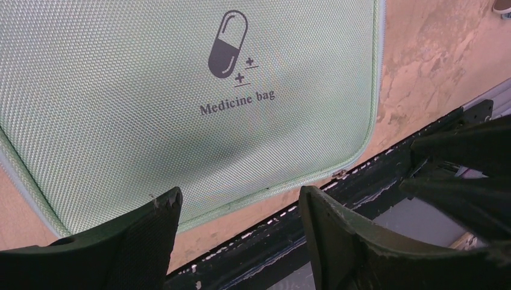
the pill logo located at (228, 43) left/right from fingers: Left 11 mm.
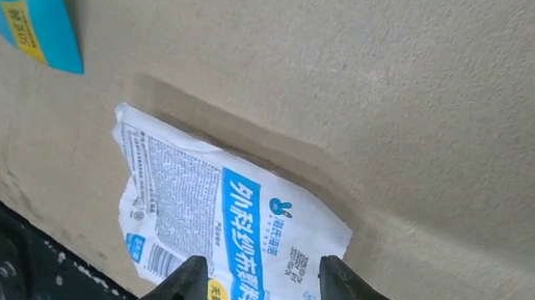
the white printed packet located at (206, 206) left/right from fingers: Left 23 mm.
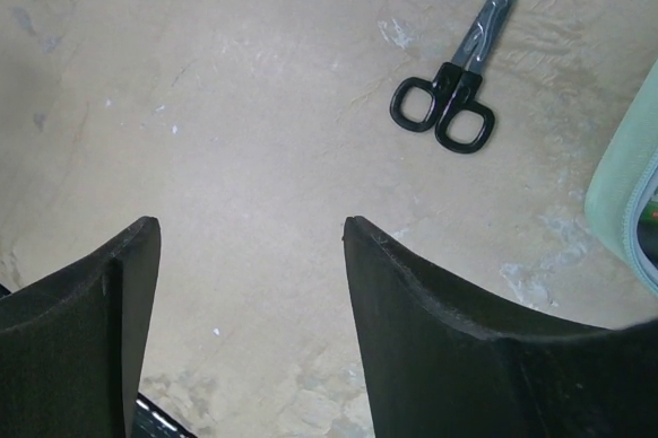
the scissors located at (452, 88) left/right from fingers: Right 122 mm.
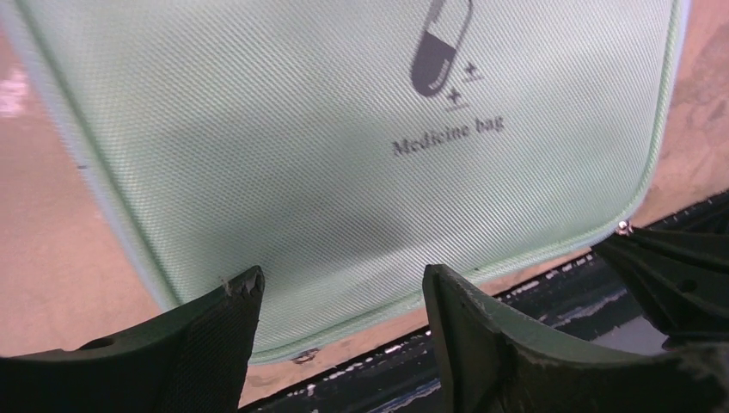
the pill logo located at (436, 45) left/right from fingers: Right 33 mm.
